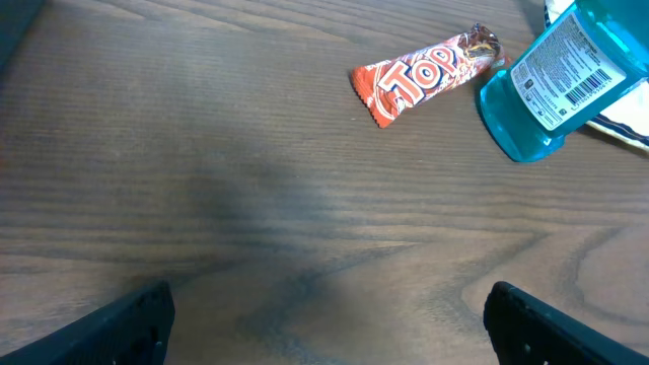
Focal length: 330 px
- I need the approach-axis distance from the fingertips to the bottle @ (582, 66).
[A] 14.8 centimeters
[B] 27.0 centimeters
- [A] 14.8 centimeters
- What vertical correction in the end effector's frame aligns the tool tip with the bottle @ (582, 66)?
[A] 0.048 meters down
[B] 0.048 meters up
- [B] 0.048 meters up
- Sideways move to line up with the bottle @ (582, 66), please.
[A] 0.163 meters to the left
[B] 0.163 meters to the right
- [B] 0.163 meters to the right
